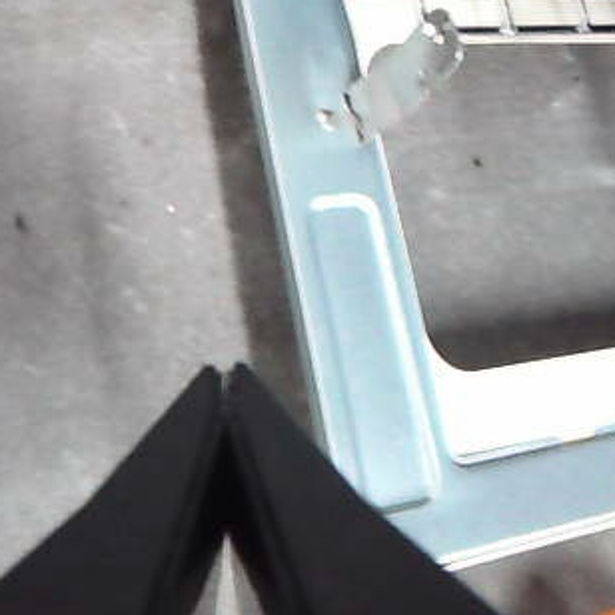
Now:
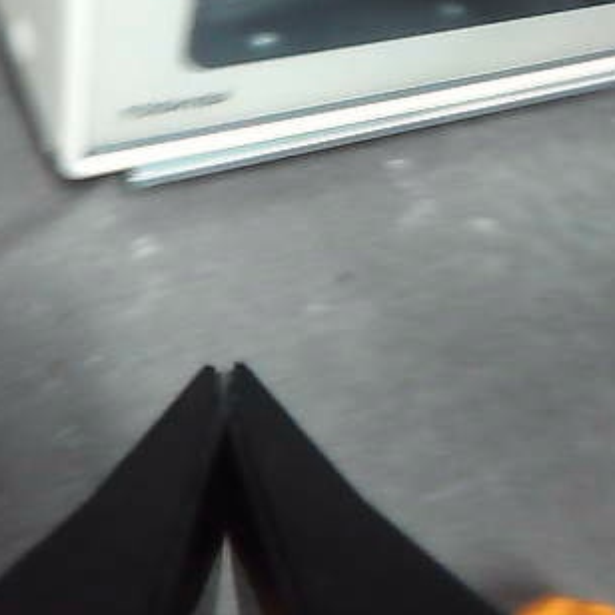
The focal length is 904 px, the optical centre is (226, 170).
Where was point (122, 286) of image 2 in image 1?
[221, 116]
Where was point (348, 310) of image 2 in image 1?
[474, 206]
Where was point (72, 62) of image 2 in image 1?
out of view
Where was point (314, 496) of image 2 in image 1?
on the gripper
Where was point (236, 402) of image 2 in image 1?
on the gripper
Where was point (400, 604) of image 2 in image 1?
on the gripper
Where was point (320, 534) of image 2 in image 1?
on the gripper
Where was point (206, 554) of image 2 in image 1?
on the gripper
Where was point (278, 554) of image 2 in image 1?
on the gripper
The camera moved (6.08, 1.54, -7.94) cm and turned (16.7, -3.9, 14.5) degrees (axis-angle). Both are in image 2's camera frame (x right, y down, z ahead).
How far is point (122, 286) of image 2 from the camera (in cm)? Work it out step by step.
Same point in image 1: (221, 116)
Lens distortion: small
With the camera's turn undone = (221, 116) rotated by (-16.7, 3.9, -14.5) degrees = (303, 376)
Disparity in x = 303 - 122 = 181 px
Pixels from centre = 303 - 226 = 77 px
Depth = (focal length * move right - pixels from centre * move ahead) / disparity = (904 * 6.08 - 77 * (-7.94)) / 181 = (5496.32 - (-611.38)) / 181 = 6107.7 / 181 = 33.7 cm
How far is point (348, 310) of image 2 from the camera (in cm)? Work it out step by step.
Same point in image 1: (474, 206)
Lens distortion: small
With the camera's turn undone = (474, 206) rotated by (-16.7, 3.9, -14.5) degrees = (590, 404)
Disparity in x = 590 - 348 = 242 px
Pixels from centre = 590 - 226 = 364 px
Depth = (focal length * move right - pixels from centre * move ahead) / disparity = (904 * 6.08 - 364 * (-7.94)) / 242 = (5496.32 - (-2890.16)) / 242 = 8386.48 / 242 = 34.7 cm
